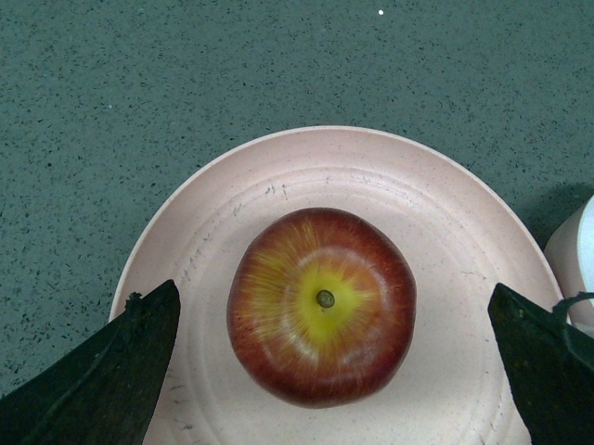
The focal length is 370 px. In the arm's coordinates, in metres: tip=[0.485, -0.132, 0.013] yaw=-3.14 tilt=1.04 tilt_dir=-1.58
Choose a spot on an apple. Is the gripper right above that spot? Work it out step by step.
Apple: at (321, 306)
Going straight down, the gripper lands at: (321, 326)
Offset right in the picture ≈ 0.000 m
Offset up in the picture ≈ 0.007 m
Picture right, in the arm's axes = (cos(yaw), sin(yaw)) = (cos(-3.14), sin(-3.14)) = (-1.000, -0.002)
Picture up, in the arm's axes = (-sin(yaw), cos(yaw)) = (0.002, -1.000)
Move = offset right × picture right + offset up × picture up = 0.000 × (-1.000, -0.002) + 0.007 × (0.002, -1.000) = (0.000, -0.007) m
Goal = tip + move = (0.485, -0.132) + (0.000, -0.007) = (0.485, -0.139) m
Distance to move = √(0.000² + (-0.007)²) = 0.007 m
Lined up (within 0.02 m)? 0.007 < 0.02, so yes
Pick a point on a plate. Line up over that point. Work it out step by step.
Plate: at (445, 233)
Going straight down, the gripper lands at: (321, 326)
Offset right in the picture ≈ 0.081 m
Offset up in the picture ≈ 0.072 m
Picture right, in the arm's axes = (cos(yaw), sin(yaw)) = (cos(-3.14), sin(-3.14)) = (-1.000, -0.002)
Picture up, in the arm's axes = (-sin(yaw), cos(yaw)) = (0.002, -1.000)
Move = offset right × picture right + offset up × picture up = 0.081 × (-1.000, -0.002) + 0.072 × (0.002, -1.000) = (-0.081, -0.072) m
Goal = tip + move = (0.485, -0.132) + (-0.081, -0.072) = (0.404, -0.204) m
Distance to move = √((-0.081)² + (-0.072)²) = 0.108 m
Already lined up (within 0.02 m)? 0.108 ≥ 0.02, so no
